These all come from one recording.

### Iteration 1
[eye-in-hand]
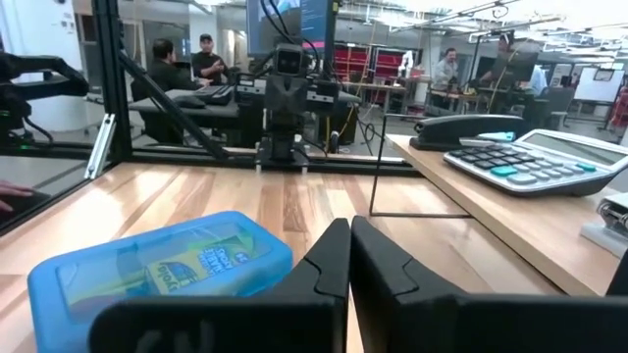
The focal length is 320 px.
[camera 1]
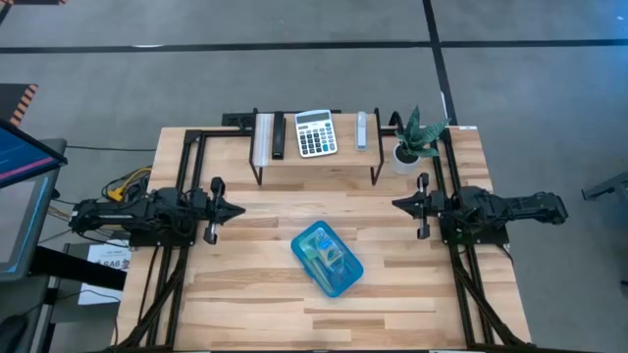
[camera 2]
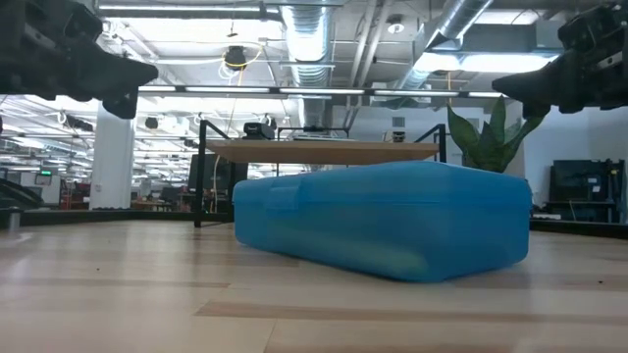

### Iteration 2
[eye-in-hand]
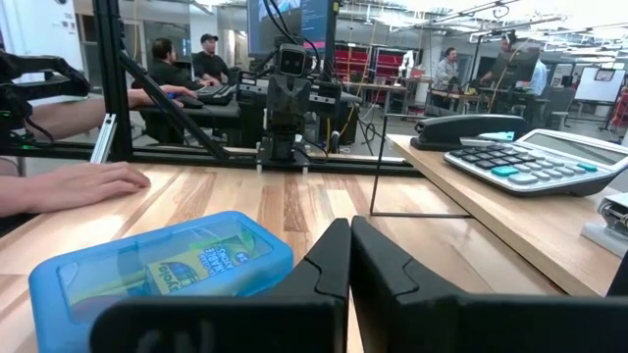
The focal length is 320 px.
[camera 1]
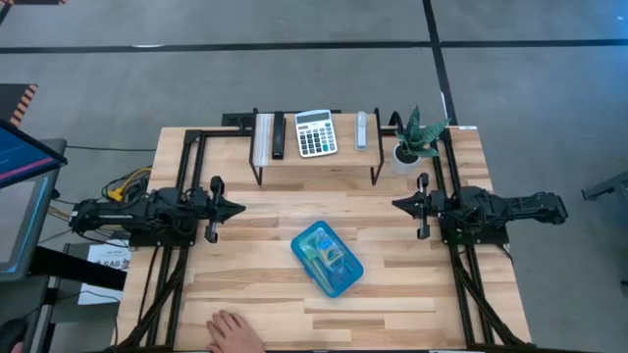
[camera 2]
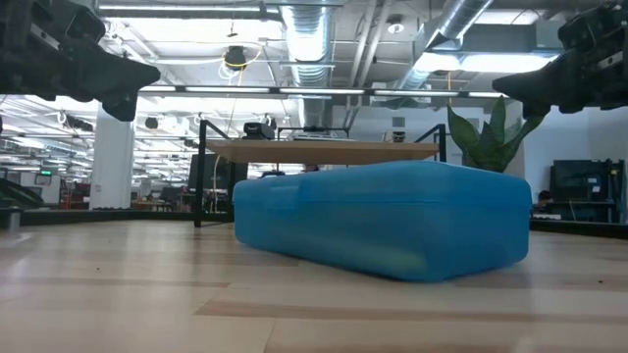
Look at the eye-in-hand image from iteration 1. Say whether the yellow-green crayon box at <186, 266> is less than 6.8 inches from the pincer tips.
No.
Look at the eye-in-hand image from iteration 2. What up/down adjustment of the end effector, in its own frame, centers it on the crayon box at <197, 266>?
5.2 inches down.
